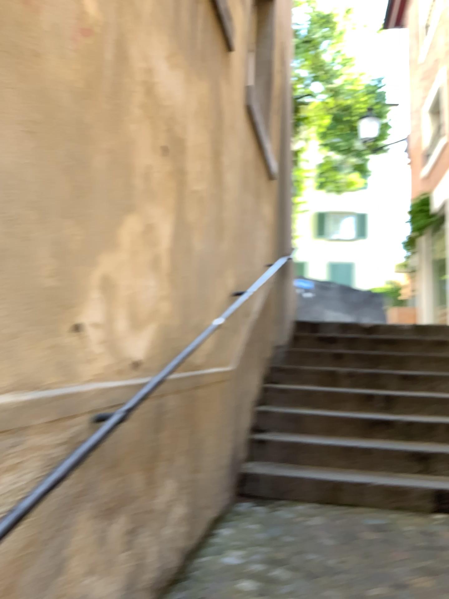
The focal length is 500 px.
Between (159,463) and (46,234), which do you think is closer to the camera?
(46,234)

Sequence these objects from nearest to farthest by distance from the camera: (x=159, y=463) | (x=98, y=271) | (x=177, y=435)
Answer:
(x=98, y=271), (x=159, y=463), (x=177, y=435)

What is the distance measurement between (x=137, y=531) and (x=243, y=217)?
2.39 meters

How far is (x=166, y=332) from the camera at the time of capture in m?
1.87

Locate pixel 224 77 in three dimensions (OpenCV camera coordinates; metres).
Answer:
(-0.01, -1.25, 2.85)

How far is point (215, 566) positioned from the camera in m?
2.03

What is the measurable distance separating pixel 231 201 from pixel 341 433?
5.91ft

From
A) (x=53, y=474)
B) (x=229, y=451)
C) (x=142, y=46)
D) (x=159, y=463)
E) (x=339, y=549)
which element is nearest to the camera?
(x=53, y=474)

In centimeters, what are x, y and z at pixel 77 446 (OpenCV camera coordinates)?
(-34, 34, 115)

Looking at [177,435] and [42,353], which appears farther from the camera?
[177,435]

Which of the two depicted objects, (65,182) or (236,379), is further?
(236,379)

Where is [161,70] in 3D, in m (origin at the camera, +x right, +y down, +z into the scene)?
(-0.23, -0.82, 1.81)

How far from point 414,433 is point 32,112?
3299 mm

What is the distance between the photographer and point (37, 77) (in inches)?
42.1

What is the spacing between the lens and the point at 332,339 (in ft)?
16.0

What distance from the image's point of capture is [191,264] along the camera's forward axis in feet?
7.27

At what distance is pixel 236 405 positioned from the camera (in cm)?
318

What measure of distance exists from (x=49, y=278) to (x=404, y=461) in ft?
9.32

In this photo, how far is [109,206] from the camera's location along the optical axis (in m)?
1.41

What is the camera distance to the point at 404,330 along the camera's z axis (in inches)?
191

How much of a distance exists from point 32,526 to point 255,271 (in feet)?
10.4

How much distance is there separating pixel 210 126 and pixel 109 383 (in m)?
1.61

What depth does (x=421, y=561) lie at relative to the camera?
7.07 feet
